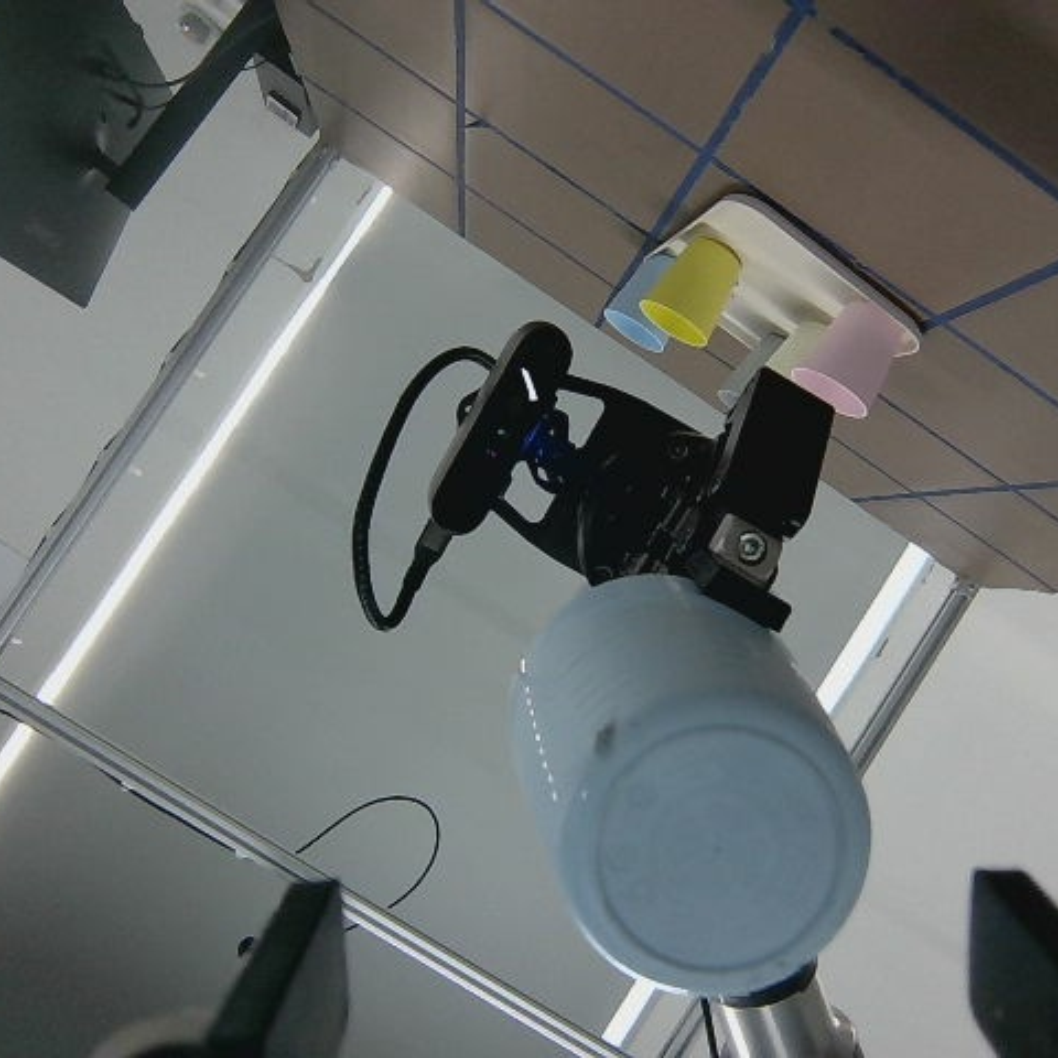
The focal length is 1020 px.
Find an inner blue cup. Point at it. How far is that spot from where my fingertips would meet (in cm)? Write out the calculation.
Where the fingertips would meet: pixel (652, 905), depth ≈ 16.0 cm
Inner blue cup: pixel (622, 314), depth ≈ 110.1 cm
Forward = object depth − fingertip depth = 110.1 − 16.0 = 94.1 cm
Right of the fingertips ≈ 3.1 cm
Down from the fingertips ≈ -28.5 cm
Distance = √(forward² + right² + down²) = √(94.1² + 3.1² + (-28.5)²) = 98.4 cm
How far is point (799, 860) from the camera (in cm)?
18.8
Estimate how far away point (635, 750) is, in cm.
18.4
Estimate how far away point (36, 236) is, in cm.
121.0
